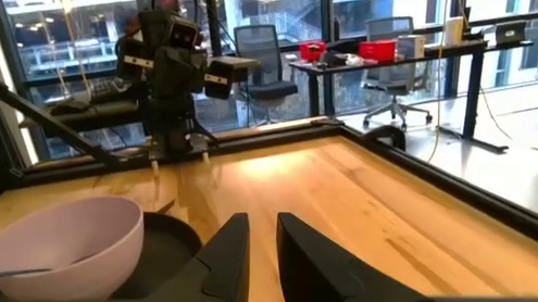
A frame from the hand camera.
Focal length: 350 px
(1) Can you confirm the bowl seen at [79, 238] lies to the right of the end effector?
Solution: No.
